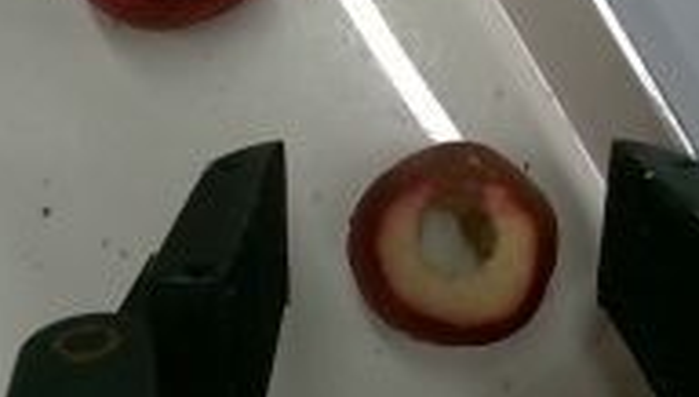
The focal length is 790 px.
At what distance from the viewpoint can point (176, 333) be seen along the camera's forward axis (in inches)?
2.74

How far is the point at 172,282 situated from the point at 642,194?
2.00 inches

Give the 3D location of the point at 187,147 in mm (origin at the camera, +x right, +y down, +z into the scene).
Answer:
(-26, -8, 127)

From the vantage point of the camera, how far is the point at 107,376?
0.063 metres

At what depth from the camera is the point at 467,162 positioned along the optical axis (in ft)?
0.355

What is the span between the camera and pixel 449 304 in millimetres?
106

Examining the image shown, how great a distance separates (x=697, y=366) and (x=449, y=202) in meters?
0.040

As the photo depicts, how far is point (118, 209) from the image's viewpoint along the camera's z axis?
127 millimetres

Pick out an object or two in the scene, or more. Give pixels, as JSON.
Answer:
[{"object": "small red fruit ring", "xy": [453, 245]}]

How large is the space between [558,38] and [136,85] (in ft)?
0.220

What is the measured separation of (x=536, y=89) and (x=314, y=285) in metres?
0.047

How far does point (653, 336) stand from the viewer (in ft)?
0.280

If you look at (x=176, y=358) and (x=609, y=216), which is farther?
(x=609, y=216)

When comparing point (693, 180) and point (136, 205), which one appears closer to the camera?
point (693, 180)

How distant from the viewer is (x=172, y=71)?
12.8 centimetres

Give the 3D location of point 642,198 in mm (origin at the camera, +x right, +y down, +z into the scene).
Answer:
(32, 0, 86)

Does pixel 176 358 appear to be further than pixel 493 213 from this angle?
No

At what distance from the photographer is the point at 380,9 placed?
0.416 feet
